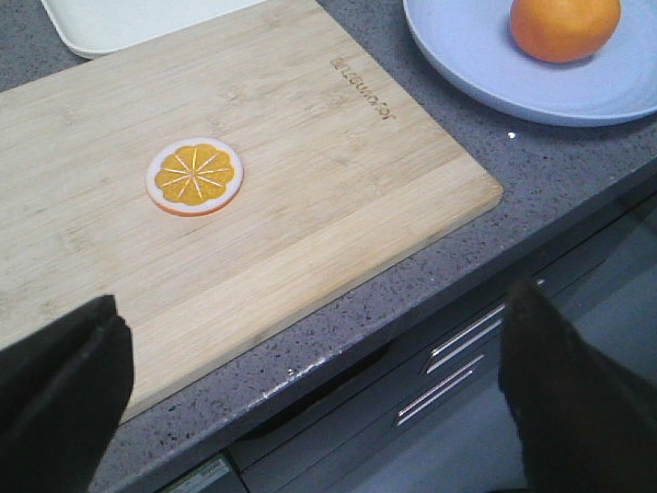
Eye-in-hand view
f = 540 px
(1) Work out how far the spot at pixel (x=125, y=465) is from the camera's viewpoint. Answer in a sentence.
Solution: Its depth is about 260 mm.
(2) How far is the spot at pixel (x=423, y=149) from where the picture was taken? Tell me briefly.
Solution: 348 mm.
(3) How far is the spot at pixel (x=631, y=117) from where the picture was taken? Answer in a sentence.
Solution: The depth is 361 mm.
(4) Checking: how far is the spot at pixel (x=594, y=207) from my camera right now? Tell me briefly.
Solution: Looks like 375 mm.
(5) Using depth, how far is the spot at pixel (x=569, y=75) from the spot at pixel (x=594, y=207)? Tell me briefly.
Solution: Around 102 mm.
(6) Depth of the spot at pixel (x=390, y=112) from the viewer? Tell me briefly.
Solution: Close to 364 mm.
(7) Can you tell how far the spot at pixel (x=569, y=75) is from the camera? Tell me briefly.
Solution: Depth: 396 mm.
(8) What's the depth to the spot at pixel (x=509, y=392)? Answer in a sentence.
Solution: The spot at pixel (x=509, y=392) sits about 99 mm away.
